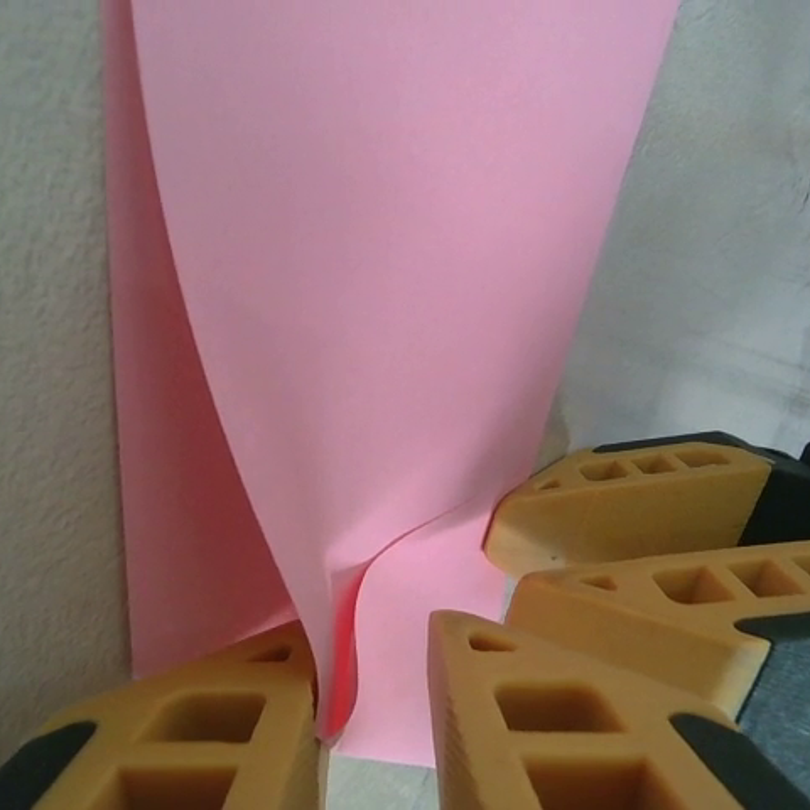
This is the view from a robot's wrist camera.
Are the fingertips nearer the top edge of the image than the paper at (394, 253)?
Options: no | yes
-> no
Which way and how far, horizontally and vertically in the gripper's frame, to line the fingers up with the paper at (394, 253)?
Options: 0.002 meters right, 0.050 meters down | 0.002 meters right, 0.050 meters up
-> 0.002 meters right, 0.050 meters up
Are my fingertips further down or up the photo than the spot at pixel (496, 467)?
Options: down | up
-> down
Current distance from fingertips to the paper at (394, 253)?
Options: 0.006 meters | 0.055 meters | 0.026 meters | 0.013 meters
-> 0.055 meters
